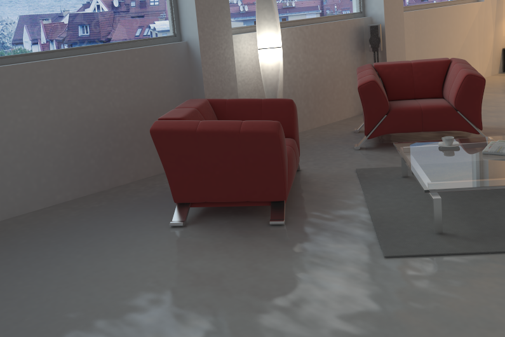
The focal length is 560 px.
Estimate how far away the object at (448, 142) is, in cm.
426.6
